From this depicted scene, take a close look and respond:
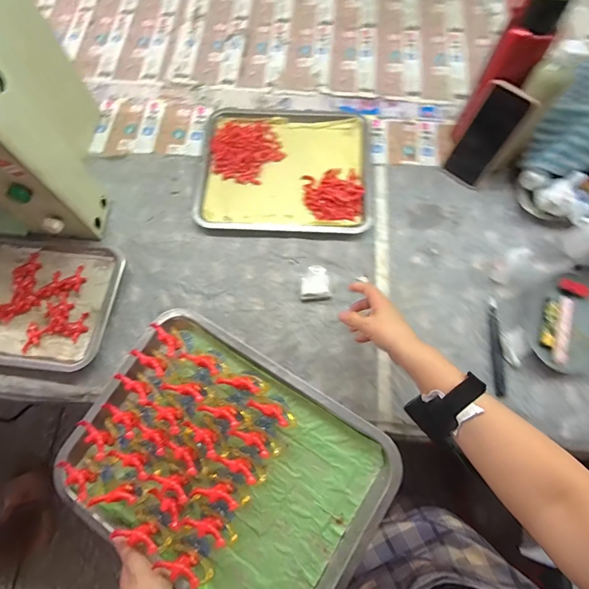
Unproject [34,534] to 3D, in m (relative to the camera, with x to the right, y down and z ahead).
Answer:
(-0.778, 0.718, 1.096)

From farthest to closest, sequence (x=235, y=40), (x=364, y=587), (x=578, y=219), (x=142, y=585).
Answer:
1. (x=235, y=40)
2. (x=578, y=219)
3. (x=364, y=587)
4. (x=142, y=585)

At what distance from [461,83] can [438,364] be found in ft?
2.039

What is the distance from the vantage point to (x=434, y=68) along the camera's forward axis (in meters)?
0.762

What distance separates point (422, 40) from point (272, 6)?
340 millimetres

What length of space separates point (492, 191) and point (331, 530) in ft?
1.946

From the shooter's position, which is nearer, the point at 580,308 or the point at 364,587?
the point at 364,587

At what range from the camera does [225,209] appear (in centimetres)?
64.7

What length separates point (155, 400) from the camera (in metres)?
0.444

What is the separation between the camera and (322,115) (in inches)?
28.05

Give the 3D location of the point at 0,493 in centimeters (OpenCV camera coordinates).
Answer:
(-89.6, 60.6, 111.4)

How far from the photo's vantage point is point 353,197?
25.04 inches

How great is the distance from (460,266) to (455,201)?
5.09 inches

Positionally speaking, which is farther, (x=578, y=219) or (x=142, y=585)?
(x=578, y=219)

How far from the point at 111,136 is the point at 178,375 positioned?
52.0cm

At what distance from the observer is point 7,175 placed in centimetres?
48.0

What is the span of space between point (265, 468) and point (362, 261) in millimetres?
351

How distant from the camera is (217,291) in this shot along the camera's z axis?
0.595m

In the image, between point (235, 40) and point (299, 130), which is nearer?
point (299, 130)

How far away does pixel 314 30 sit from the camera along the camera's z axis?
0.800 meters

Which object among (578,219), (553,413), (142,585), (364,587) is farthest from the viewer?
(578,219)

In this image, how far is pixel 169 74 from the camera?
29.80 inches

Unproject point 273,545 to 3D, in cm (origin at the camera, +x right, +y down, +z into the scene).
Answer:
(-2.3, 27.9, 40.6)
